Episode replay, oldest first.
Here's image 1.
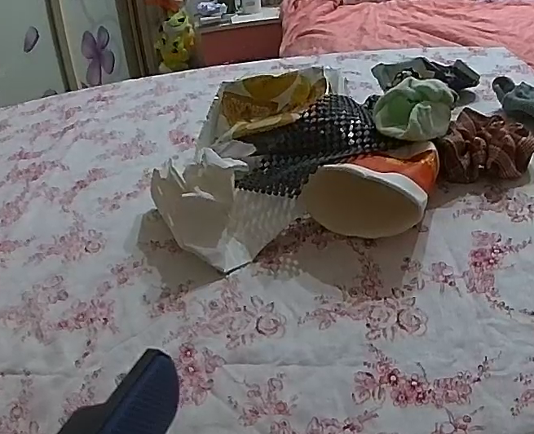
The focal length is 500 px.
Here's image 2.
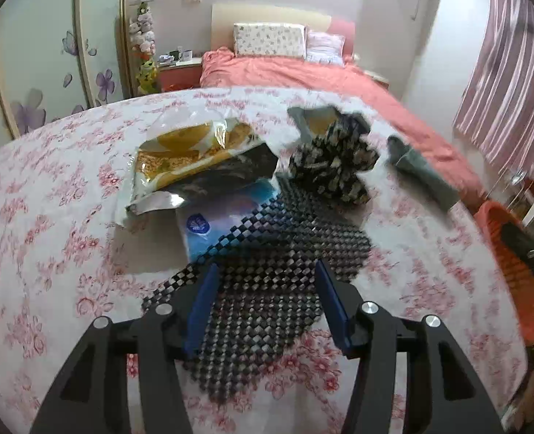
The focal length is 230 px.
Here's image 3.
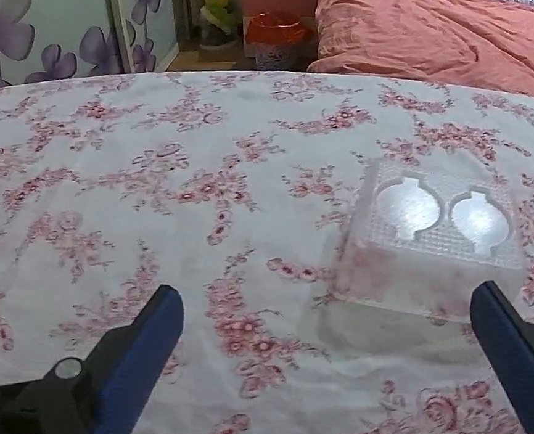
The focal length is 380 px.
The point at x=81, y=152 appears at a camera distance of two hundred fifty-four millimetres.
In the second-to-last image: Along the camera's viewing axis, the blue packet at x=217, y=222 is one hundred thirty-nine millimetres out.
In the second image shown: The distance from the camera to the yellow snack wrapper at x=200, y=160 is one hundred forty-six millimetres.
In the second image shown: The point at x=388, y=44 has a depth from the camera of one thousand seven hundred eighty-nine millimetres.
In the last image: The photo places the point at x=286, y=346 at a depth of one hundred fifty-five millimetres.
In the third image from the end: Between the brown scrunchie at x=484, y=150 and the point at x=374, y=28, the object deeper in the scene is the point at x=374, y=28.
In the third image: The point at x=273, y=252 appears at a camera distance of one hundred eighty-eight millimetres.
